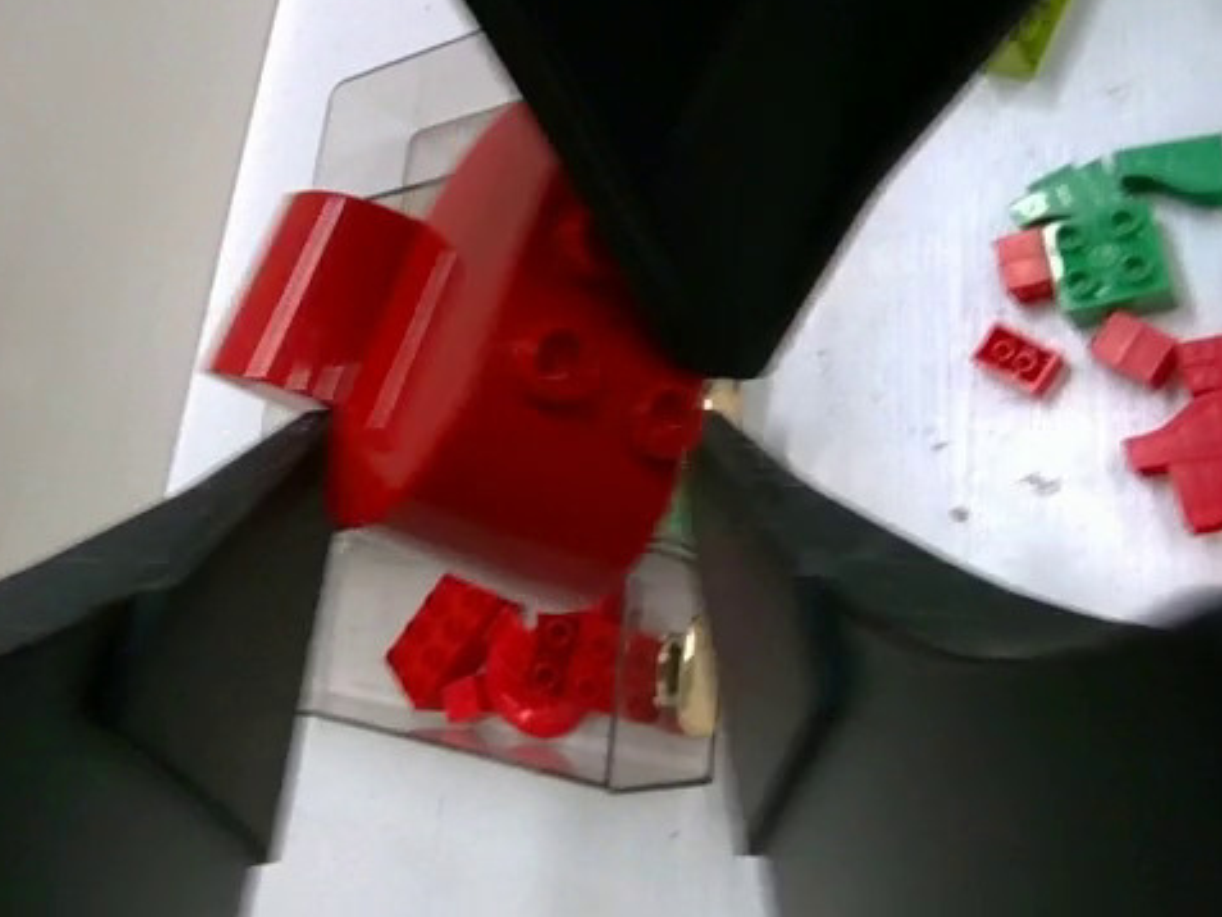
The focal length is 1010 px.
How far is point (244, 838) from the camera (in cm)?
10.5
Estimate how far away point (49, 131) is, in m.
0.592
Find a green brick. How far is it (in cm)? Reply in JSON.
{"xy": [1110, 262], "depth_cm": 31.3}
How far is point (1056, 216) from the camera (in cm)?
33.0
